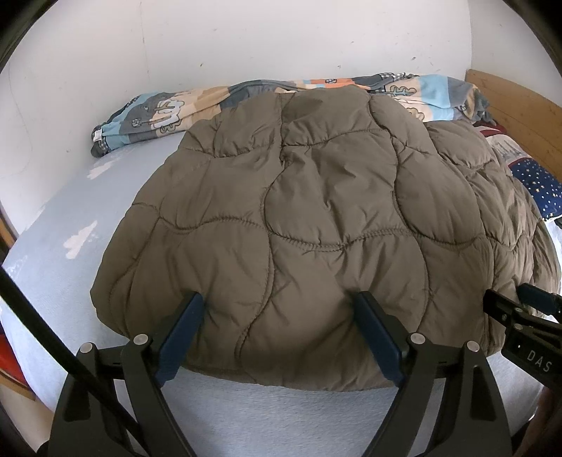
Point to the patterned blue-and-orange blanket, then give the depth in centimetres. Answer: <158, 113>, 63.5 cm
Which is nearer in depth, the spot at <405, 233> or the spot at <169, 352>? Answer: The spot at <169, 352>.
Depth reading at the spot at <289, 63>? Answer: 86.8 cm.
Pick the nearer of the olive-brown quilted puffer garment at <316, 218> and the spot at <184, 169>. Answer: The olive-brown quilted puffer garment at <316, 218>.
